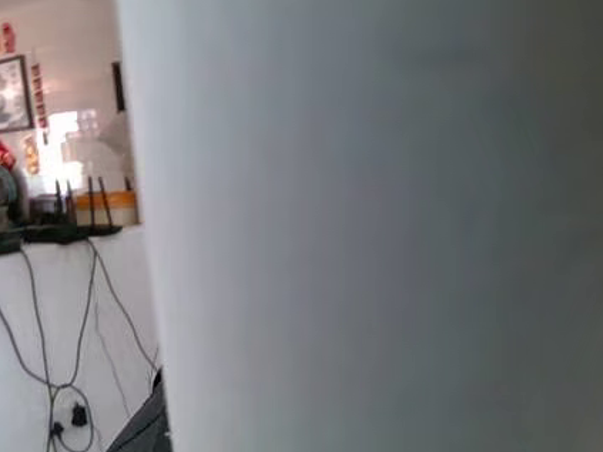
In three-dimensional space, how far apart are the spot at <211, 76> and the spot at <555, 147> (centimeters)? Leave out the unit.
2.7
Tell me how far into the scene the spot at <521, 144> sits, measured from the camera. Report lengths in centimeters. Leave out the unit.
4.3
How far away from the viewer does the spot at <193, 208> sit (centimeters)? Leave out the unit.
5.1
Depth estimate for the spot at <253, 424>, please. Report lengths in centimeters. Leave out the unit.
5.4
